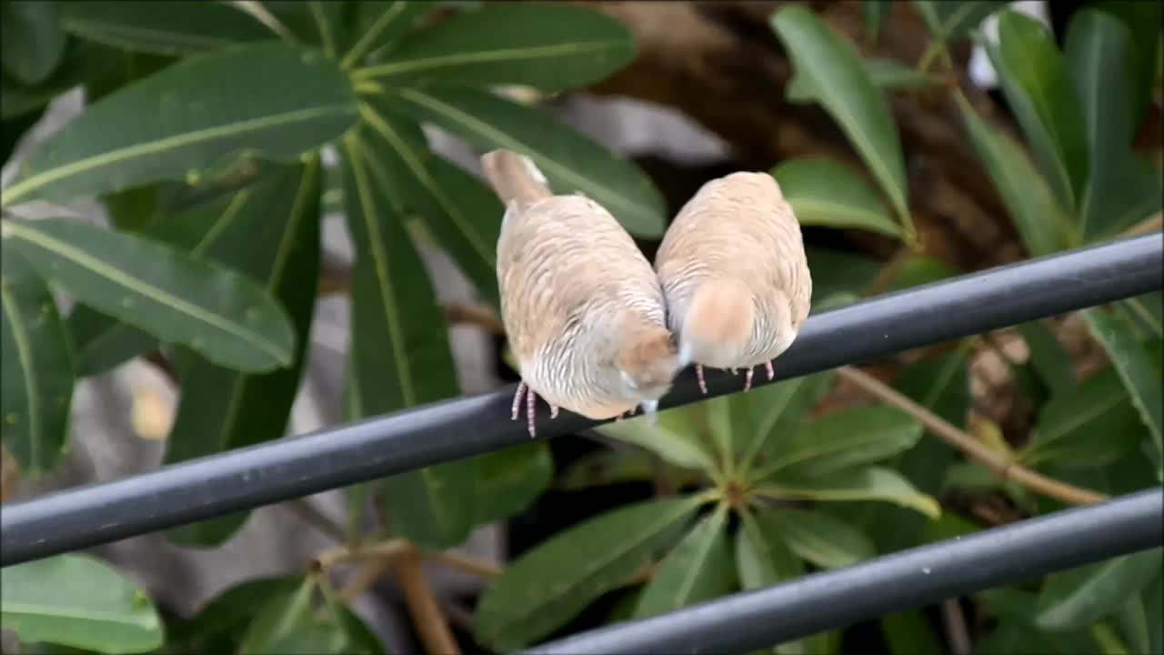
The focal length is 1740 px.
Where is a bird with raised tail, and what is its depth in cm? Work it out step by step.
Location: (576, 299)
Edge pixels: (509, 150), (626, 411)
Size in pixels = sqrt((626 - 509)^2 + (411 - 150)^2) = 286 px
Actual size: about 10.4 cm
Depth = focal length * actual size / size in pixels = 1740 * 10.4 / 286 = 63.3 cm
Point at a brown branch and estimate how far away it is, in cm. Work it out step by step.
Location: (972, 443)
Edge pixels: (837, 371), (1102, 501)
Size in pixels = sqrt((1102 - 837)^2 + (501 - 371)^2) = 295 px
Actual size: about 15.6 cm
Depth = focal length * actual size / size in pixels = 1740 * 15.6 / 295 = 92.0 cm
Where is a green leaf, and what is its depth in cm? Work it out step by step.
Location: (400, 351)
Edge pixels: (352, 134), (443, 547)
Size in pixels = sqrt((443 - 352)^2 + (547 - 134)^2) = 423 px
Actual size: about 22.7 cm
Depth = focal length * actual size / size in pixels = 1740 * 22.7 / 423 = 93.4 cm
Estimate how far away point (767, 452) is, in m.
0.917
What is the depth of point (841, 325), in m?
0.611
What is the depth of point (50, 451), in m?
0.854
